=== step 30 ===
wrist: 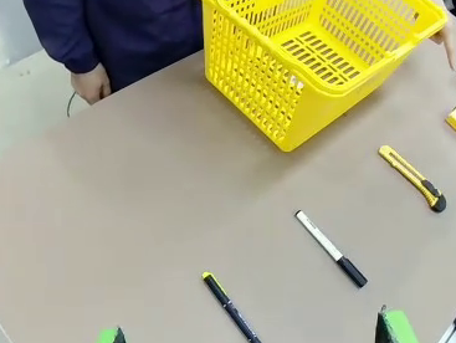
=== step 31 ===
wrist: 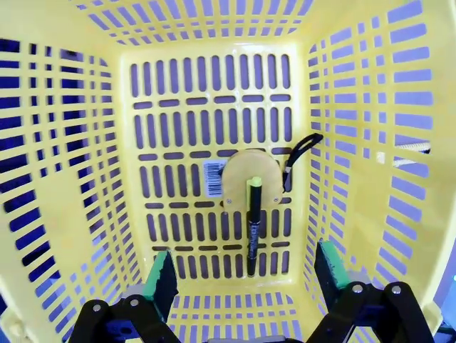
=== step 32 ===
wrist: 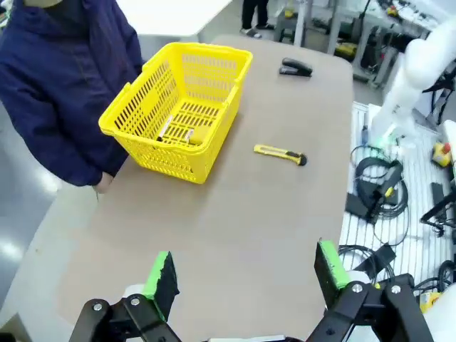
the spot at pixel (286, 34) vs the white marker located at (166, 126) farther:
The spot at pixel (286, 34).
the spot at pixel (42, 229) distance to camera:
59.6 inches.
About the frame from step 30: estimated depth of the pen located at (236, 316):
20.5 inches.
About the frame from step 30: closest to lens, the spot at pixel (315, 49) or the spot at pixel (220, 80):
The spot at pixel (220, 80).
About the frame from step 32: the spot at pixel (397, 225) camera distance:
27.3 inches.
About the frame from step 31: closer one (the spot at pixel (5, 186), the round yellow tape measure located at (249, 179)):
The spot at pixel (5, 186).
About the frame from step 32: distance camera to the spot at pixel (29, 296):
49.0 inches.
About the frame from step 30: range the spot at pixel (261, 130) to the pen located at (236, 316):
11.1 inches.
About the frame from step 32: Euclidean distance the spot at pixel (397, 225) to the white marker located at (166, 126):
31.3 inches.
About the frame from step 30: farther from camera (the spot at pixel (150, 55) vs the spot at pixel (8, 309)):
The spot at pixel (150, 55).
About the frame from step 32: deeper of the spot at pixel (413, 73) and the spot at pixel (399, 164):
The spot at pixel (399, 164).
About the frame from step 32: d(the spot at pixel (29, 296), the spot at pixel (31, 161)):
47.4 inches.
